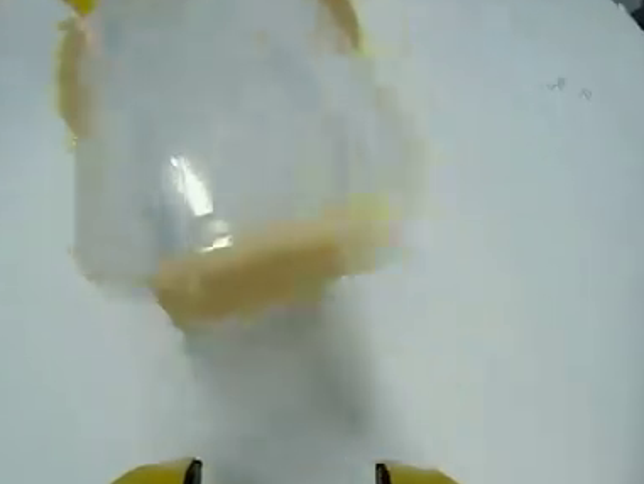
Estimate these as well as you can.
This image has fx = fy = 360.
What distance is the spot at pixel (32, 417) from the camera at?
(a) 6.2 centimetres
(b) 12.5 centimetres
(c) 25.4 centimetres
Answer: b
How much deeper does the spot at pixel (438, 46) sit in the image than the spot at pixel (455, 203)?
(a) 2.1 centimetres
(b) 3.1 centimetres
(c) 4.7 centimetres
(d) 1.4 centimetres
Answer: c
How far does the spot at pixel (533, 246) lie from the point of view of this shot?
(a) 17.6 centimetres
(b) 11.1 centimetres
(c) 44.3 centimetres
(d) 28.0 centimetres
Answer: a
So how far away from us is the spot at pixel (430, 408) in this picture?
(a) 14.4 centimetres
(b) 20.5 centimetres
Answer: a
From where this photo was taken, how far away is the spot at pixel (327, 27)?
(a) 22.6 centimetres
(b) 46.3 centimetres
(c) 11.0 centimetres
Answer: a
What's the camera's distance to the spot at pixel (310, 53)?
(a) 10.8 centimetres
(b) 5.5 centimetres
(c) 42.4 centimetres
(d) 21.4 centimetres
Answer: d
Please determine how far apart the spot at pixel (455, 203) and the spot at pixel (438, 46) are.
(a) 19.4 centimetres
(b) 13.5 centimetres
Answer: b
